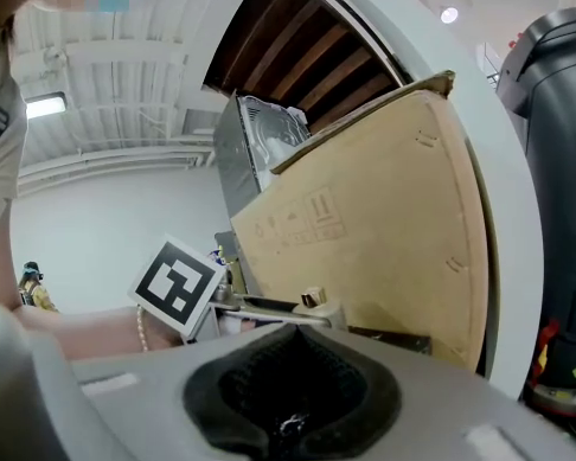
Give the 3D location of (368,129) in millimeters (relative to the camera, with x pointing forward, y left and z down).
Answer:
(158, -80, -103)

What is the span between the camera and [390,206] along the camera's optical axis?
0.551 feet

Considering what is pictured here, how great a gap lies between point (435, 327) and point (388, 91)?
6.373 feet

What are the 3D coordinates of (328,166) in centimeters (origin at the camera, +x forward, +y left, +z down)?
(20.7, -4.9, -7.8)

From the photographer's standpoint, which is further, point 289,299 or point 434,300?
point 289,299

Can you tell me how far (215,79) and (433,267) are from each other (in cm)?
233.7

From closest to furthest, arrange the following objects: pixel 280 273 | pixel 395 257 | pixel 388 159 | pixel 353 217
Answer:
pixel 388 159 → pixel 395 257 → pixel 353 217 → pixel 280 273

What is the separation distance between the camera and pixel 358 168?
18.0cm

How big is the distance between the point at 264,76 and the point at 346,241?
191.3 cm

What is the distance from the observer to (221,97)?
163.2 centimetres

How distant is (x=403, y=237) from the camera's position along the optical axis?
0.549ft

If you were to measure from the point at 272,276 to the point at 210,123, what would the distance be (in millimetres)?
2501

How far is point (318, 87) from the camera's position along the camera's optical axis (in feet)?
4.780

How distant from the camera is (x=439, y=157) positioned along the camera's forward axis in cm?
12.0

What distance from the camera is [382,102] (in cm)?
13.7

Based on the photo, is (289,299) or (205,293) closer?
(205,293)

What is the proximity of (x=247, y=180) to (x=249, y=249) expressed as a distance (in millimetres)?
634

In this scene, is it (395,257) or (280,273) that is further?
(280,273)

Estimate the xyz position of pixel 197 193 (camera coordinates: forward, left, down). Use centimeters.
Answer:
(252.5, 136.4, -55.3)

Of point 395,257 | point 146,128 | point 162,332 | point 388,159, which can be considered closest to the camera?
point 162,332

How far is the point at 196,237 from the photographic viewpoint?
2.370 m

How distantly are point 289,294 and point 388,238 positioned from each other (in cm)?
26.0

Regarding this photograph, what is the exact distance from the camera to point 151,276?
12.7 centimetres
